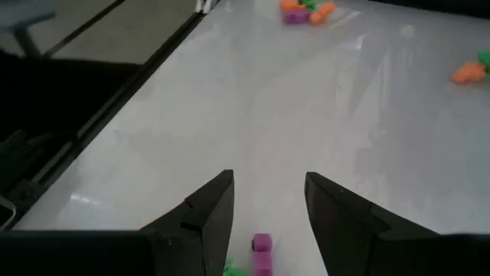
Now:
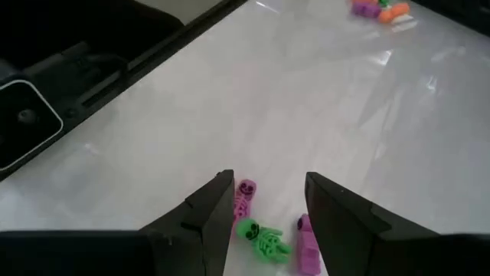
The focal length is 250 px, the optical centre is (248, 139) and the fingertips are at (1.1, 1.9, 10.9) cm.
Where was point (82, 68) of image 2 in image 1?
[27, 152]
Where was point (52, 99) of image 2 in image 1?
[7, 188]
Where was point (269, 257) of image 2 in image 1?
out of view
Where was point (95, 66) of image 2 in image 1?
[40, 145]
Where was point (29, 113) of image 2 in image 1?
out of view
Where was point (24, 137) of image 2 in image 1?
out of view
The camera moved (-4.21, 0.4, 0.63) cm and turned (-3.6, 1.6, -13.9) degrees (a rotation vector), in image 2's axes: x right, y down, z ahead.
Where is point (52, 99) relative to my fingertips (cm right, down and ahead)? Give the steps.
In image 1: (7, 188)
Lens distortion: small
With the camera's turn undone = (7, 188) rotated by (3.6, -1.6, 13.9) degrees = (-9, 112)
Parallax in x = -9 − 52 = -61 px
Pixels from centre = -9 − 248 = -257 px
Depth = (focal length × move right − pixels from centre × move ahead) ÷ parallax = (250 × (-4.21) − (-257) × 0.63) ÷ (-61) = (-1052.5 − (-161.91)) ÷ (-61) = -890.59 ÷ (-61) = 14.6 cm
Right of the camera ≈ -11.6 cm
Down from the camera ≈ -2.4 cm
From the fingertips = (right, down, depth) − fingertips = (-11.6, -2.4, 14.6) − (1.1, 1.9, 10.9) = (-12.7, -4.3, 3.7) cm
Would closing now pinch that exact spot? no
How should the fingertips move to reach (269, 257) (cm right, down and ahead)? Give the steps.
In image 1: out of view, so can't triangulate
Depth ≈ 13.7 cm
Right of the camera = (x − centre x) × depth ÷ focal length = (269 − 248) × 13.7 ÷ 250 = 1.2 cm
Down from the camera = (y − centre y) × depth ÷ focal length = (257 − 139) × 13.7 ÷ 250 = 6.5 cm
From the fingertips = (right, down, depth) − fingertips = (1.2, 6.5, 13.7) − (1.1, 1.9, 10.9) = (0.1, 4.6, 2.8) cm
Would closing now pinch that exact spot? no
